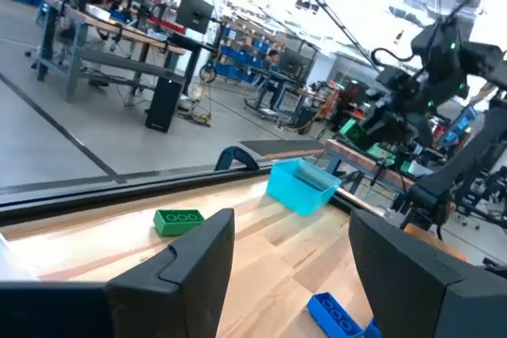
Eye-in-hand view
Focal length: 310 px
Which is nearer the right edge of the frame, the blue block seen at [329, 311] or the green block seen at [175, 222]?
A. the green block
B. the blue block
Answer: B.
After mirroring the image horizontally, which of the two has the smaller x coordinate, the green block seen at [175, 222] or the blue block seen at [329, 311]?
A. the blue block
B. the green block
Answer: A.
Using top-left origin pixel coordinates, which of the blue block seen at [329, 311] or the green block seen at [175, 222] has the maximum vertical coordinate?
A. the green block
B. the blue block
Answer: B.
